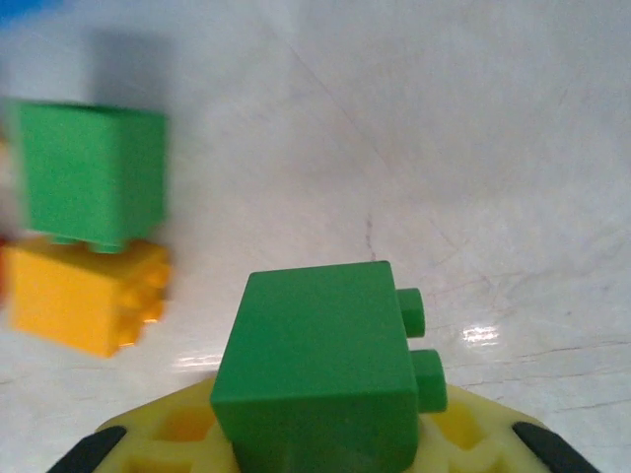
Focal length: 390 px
### Pixel [495, 108] and pixel [436, 298]: which one is nearer to the camera?
(A) pixel [495, 108]
(B) pixel [436, 298]
A

### i need the depth for pixel [597, 379]
(A) 20.4 cm
(B) 14.0 cm
B

### What's the distance to pixel [481, 48] from the camera position?
(A) 11.3 cm
(B) 7.9 cm
A

### What depth would a depth sensor at the camera report for pixel [551, 19]?
(A) 5.8 cm
(B) 10.9 cm
B

### Find the distance between pixel [409, 225] and the camera.
(A) 13.3 cm
(B) 7.7 cm
A

### Give me the range from the camera to pixel [51, 412].
(A) 18.7 cm
(B) 9.3 cm
(C) 37.5 cm
(D) 4.6 cm
A

### Tell me how far it is between pixel [481, 48] and pixel [409, 225].
(A) 5.7 cm
(B) 3.0 cm
A

